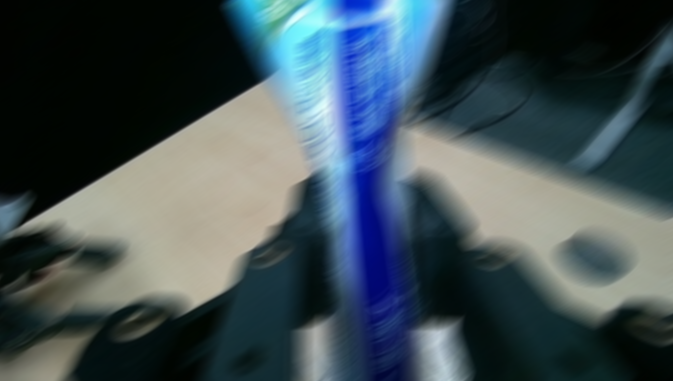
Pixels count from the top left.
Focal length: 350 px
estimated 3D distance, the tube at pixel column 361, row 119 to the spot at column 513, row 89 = 179.9 cm.
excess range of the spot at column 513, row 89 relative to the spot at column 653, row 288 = 133.3 cm.
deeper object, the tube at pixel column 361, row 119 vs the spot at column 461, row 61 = The spot at column 461, row 61.
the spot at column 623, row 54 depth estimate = 152.3 cm.
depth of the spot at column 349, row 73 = 7.5 cm.
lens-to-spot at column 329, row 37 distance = 7.5 cm.
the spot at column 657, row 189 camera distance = 111.0 cm.
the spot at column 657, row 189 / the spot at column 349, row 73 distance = 146.7 cm.
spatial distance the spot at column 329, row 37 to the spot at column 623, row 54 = 201.3 cm.
